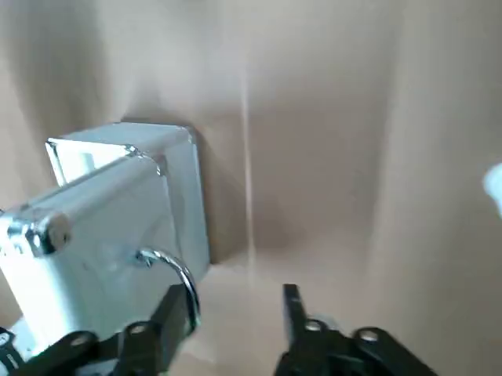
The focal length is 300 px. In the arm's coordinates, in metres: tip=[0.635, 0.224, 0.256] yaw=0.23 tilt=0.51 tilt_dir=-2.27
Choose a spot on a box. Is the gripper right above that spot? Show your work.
Box: at (118, 212)
Where the gripper would land: (330, 158)
Gap right in the image ≈ -0.150 m
Gap up in the image ≈ -0.014 m
Image right, in the arm's axes = (cos(yaw), sin(yaw)) = (cos(0.23), sin(0.23)) = (0.974, 0.228)
Image up, in the arm's axes = (-sin(yaw), cos(yaw)) = (-0.228, 0.974)
Move = gap right × image right + gap up × image up = -0.150 × (0.974, 0.228) + (-0.014) × (-0.228, 0.974) = (-0.143, -0.048) m
Target = tip + move = (0.635, 0.224) + (-0.143, -0.048) = (0.492, 0.176) m
Distance to move = √((-0.143)² + (-0.048)²) = 0.151 m
Lined up (within 0.02 m)? 0.151 ≥ 0.02, so no
